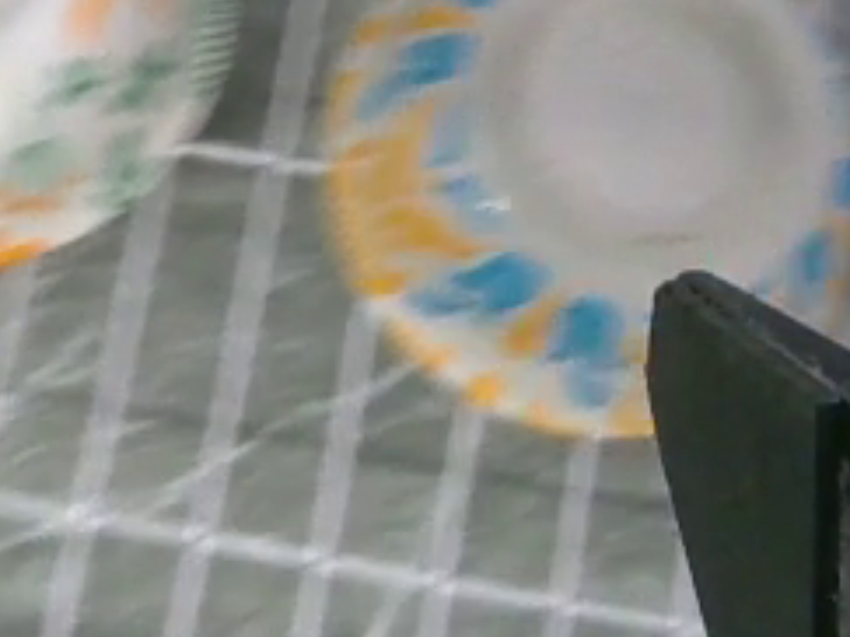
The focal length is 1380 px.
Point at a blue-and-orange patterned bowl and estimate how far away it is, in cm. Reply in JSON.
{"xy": [589, 106], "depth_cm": 26.2}
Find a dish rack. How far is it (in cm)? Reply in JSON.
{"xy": [393, 628], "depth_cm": 33.5}
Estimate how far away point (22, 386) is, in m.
0.35
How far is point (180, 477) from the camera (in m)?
0.34
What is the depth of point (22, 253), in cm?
30.6
